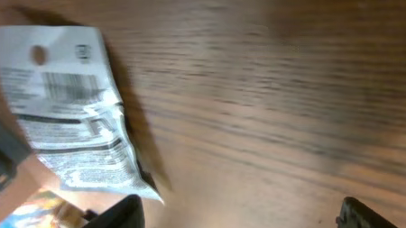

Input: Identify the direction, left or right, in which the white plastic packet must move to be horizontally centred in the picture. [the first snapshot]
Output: right
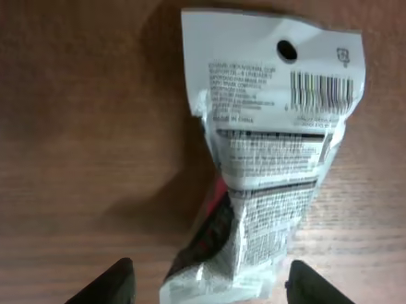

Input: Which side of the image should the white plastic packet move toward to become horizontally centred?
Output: left
